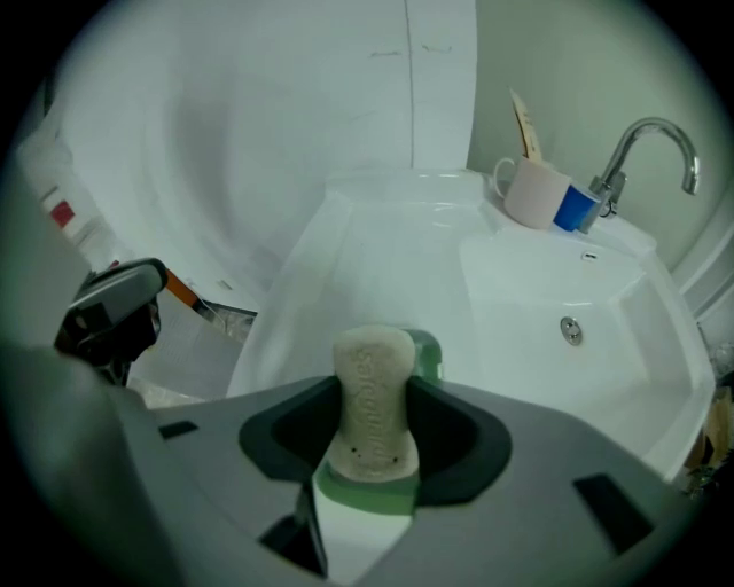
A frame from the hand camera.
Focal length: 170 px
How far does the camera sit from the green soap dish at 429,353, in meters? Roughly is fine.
That's 0.11 m.

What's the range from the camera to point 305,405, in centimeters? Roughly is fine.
Maybe 7 cm.

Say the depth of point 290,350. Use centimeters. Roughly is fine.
Approximately 14 cm.

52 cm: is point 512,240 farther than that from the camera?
no

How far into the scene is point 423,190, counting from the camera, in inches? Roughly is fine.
10 in, roughly.

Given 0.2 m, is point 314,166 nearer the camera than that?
no

